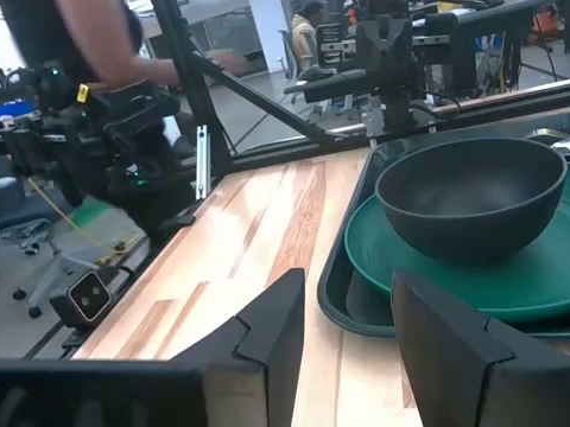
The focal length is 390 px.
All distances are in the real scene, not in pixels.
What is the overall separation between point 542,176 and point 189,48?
617 mm

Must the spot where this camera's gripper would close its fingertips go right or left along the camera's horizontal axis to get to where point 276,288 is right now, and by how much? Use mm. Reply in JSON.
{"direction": "left", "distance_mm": 20}

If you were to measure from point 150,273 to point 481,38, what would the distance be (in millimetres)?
1216

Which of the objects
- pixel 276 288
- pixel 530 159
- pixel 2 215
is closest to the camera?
pixel 276 288

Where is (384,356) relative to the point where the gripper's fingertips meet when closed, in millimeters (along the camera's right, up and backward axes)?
(56, -88, -173)

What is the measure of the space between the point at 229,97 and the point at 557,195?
0.64m

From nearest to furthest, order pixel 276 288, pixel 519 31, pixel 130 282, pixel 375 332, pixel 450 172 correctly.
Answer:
pixel 276 288
pixel 375 332
pixel 450 172
pixel 130 282
pixel 519 31

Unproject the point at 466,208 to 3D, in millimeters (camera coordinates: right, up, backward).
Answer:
(201, 6, -412)

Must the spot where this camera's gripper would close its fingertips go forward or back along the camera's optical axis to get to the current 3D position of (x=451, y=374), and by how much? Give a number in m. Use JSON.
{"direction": "back", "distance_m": 0.041}

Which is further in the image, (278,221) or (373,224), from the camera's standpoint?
(278,221)

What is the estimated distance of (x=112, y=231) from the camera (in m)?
3.00

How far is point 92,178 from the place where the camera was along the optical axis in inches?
34.63

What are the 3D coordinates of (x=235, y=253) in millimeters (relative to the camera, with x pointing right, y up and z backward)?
(-61, -50, -489)

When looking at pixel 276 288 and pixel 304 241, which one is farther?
pixel 304 241

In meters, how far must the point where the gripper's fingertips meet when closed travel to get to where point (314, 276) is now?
0.29

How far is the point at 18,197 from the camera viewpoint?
2208 millimetres

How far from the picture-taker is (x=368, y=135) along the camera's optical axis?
2.334 ft

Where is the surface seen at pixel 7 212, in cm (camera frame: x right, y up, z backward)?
(-150.2, 0.2, -217.8)

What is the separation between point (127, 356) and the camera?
36.9cm

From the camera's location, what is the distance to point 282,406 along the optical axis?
7.2cm

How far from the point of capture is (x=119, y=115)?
84.2 centimetres

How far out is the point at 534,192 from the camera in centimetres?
35.7

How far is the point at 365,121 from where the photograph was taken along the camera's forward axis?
2.399 feet

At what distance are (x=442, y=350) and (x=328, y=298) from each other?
24.3 centimetres

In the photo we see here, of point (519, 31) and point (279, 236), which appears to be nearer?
point (279, 236)

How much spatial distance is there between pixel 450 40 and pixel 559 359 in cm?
55.2

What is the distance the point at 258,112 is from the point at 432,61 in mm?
365
